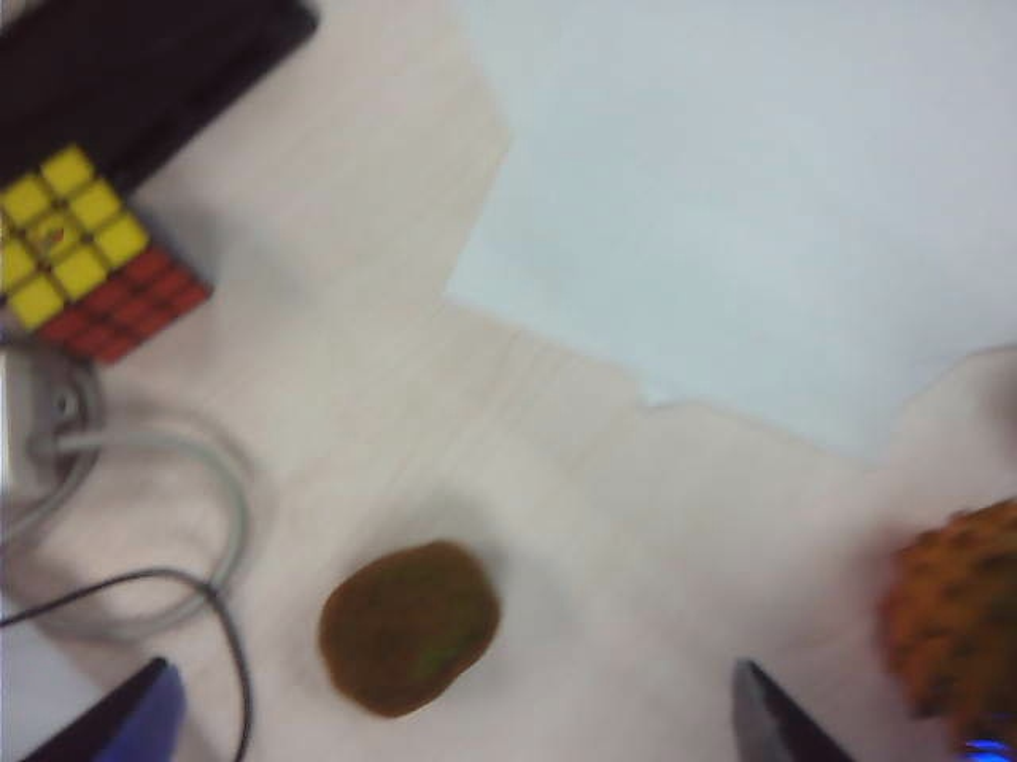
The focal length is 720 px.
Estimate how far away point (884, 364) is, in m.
0.33
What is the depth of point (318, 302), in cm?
33.4
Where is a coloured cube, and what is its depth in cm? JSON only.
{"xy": [89, 284], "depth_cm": 27.4}
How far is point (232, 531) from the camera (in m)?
0.30
